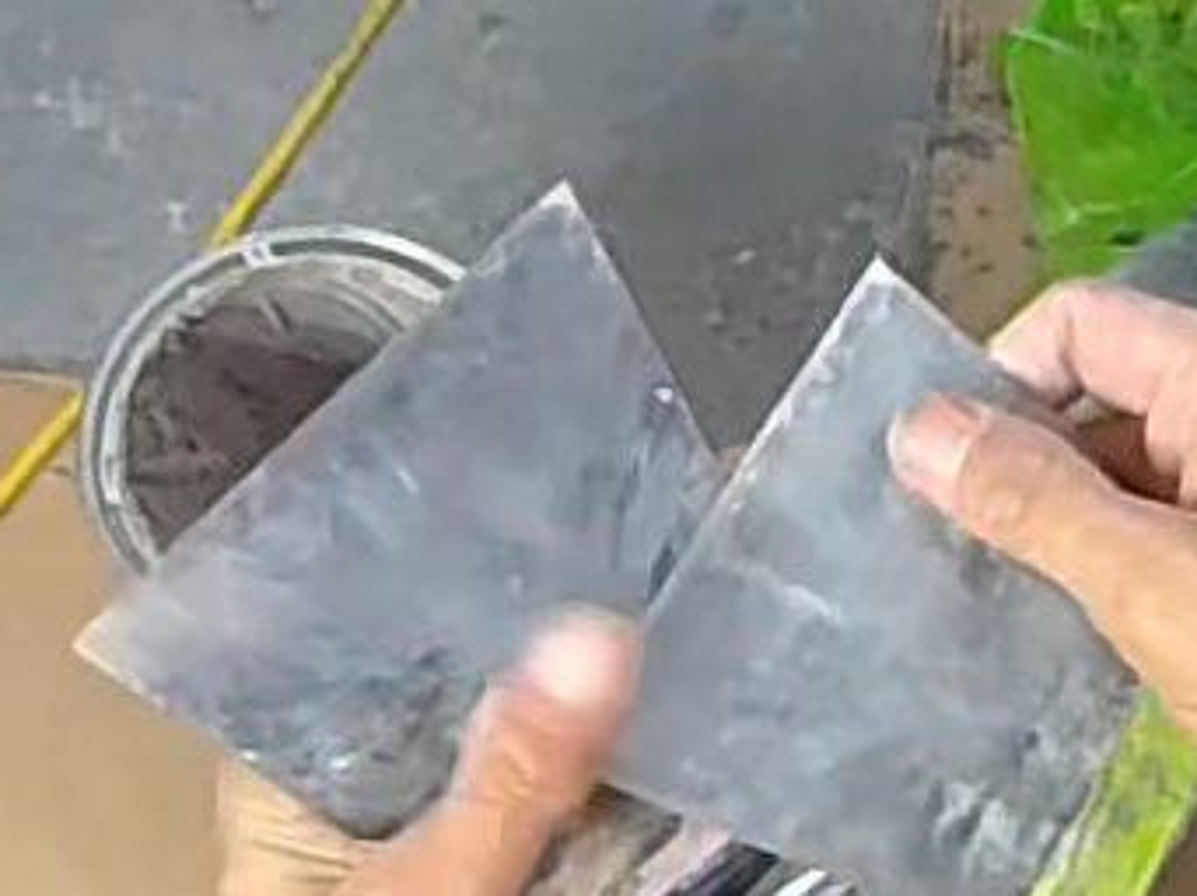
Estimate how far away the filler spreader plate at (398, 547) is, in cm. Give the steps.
Opposite edges: (111, 678), (593, 222)
Physical span ≈ 11.0 cm
Span in the image = √((593 − 111)² + (678 − 222)²) = 664 px
Focal length ≈ 1980 px
Depth = focal length × physical span ÷ span in the image = 1980 × 11.0 ÷ 664 = 32.8 cm
